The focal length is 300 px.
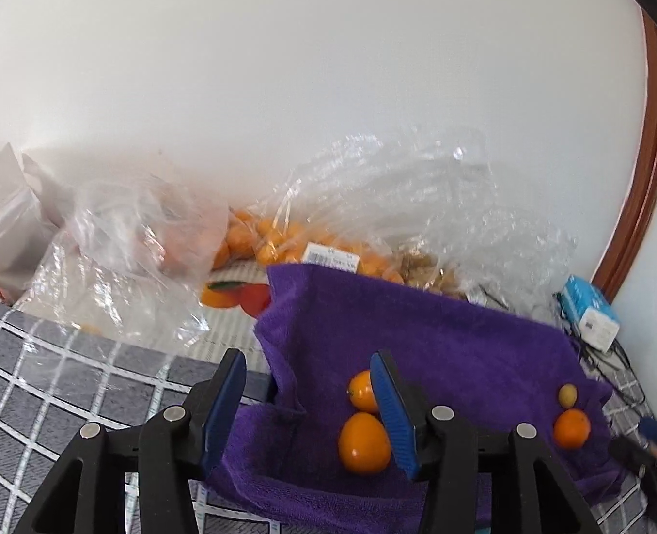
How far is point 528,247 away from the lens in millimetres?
344

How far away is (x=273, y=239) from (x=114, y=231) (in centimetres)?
16.4

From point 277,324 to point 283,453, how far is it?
0.291 ft

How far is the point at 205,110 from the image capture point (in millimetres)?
319

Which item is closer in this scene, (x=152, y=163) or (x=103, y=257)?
(x=103, y=257)

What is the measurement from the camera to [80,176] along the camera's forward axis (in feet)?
1.10

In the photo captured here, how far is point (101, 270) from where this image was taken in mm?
196

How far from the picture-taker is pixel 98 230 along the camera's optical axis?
207 mm

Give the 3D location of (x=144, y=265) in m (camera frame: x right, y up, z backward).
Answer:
(-0.151, 0.002, -0.213)

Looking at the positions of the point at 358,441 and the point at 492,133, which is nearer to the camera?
the point at 358,441

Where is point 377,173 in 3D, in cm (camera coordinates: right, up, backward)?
(5.7, 10.8, -32.9)

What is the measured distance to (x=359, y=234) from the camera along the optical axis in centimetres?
33.7

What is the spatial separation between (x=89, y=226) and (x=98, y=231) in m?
0.01

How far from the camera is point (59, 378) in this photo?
13.5 centimetres

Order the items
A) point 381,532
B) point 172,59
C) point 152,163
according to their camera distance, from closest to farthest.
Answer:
point 381,532 < point 172,59 < point 152,163

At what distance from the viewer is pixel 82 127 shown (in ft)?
0.98

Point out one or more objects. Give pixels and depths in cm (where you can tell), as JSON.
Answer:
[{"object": "mandarin", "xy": [571, 429]}, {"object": "small yellow fruit", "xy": [568, 395]}, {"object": "purple towel", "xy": [434, 346], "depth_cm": 26.7}]

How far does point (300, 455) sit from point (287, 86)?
0.37m
